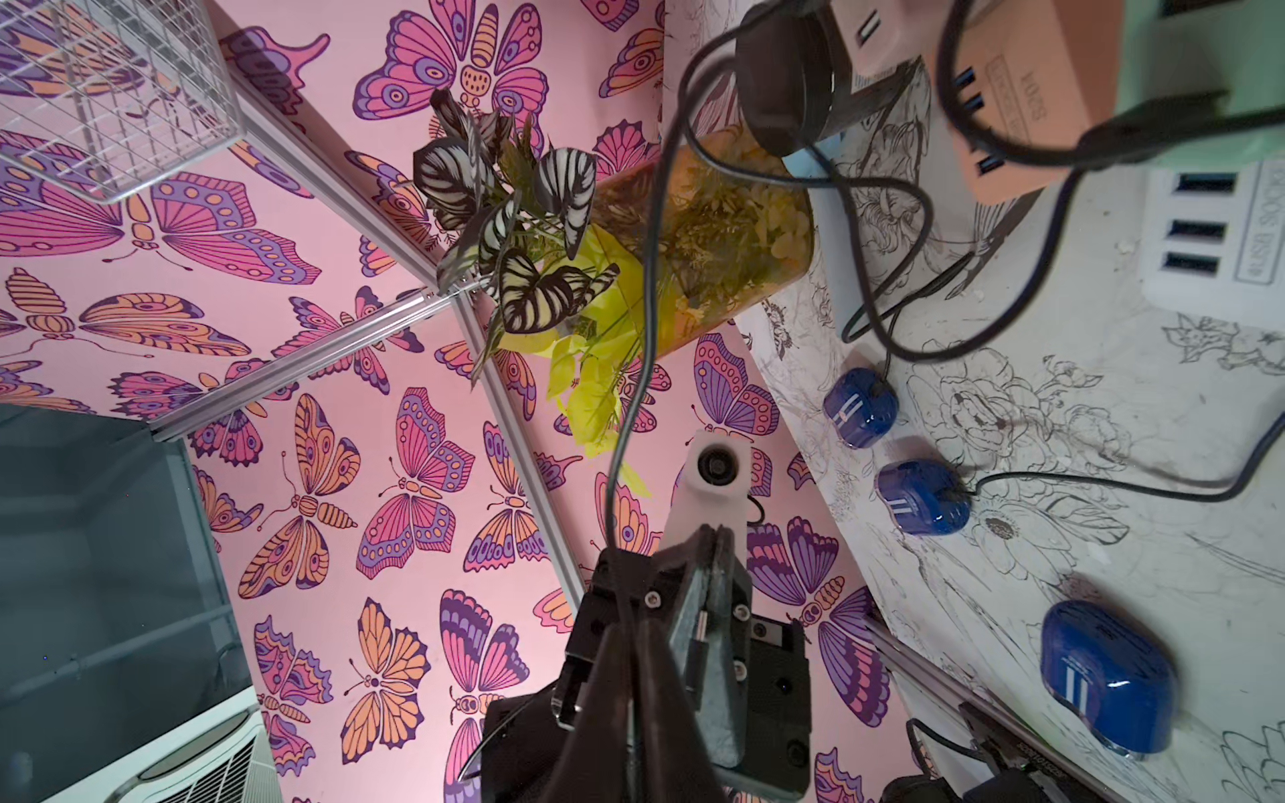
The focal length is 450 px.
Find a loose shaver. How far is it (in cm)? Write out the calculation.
Position in the image: (1106, 674)
Edges: (1080, 719), (1138, 631)
Size in the image = √((1138 - 1080)² + (719 - 631)²) = 105 px
Actual size ≈ 5.9 cm
Distance from the camera = focal length · actual size / size in the image = 450 · 5.9 / 105 = 25.3 cm
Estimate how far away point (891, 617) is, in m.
0.577
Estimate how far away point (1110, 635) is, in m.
0.236
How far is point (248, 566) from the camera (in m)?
0.769
